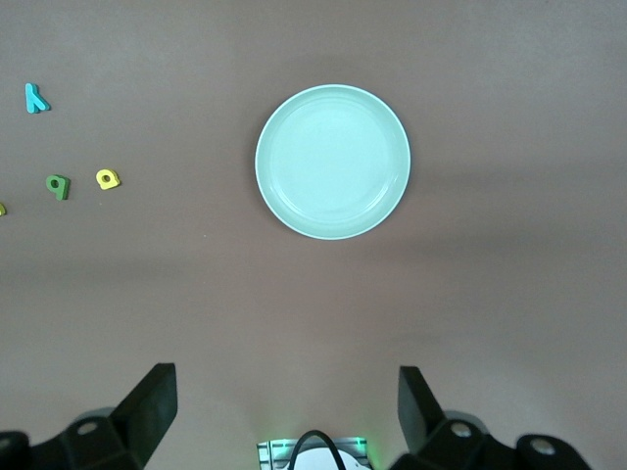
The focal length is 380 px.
In this picture, how far from the camera is the surface at [459, 158]?
Answer: 50.8 cm
In this picture, how far from the camera is the surface at [181, 445]?
Answer: 67.7 cm
In this picture, how far from the camera is the surface at [149, 356]?
Answer: 61.0 cm
In this picture, how far from the camera is the surface at [426, 233]?
Answer: 54.4 cm
In this picture, how far from the camera is the surface at [108, 158]?
Answer: 50.1 cm
In this picture, how far from the camera is the surface at [434, 164]?
Answer: 51.0 cm
what is distance of the surface at [124, 259] to the camera
Answer: 55.1 cm
how far between the surface at [108, 158] and the surface at [181, 445]
Answer: 51.3 cm
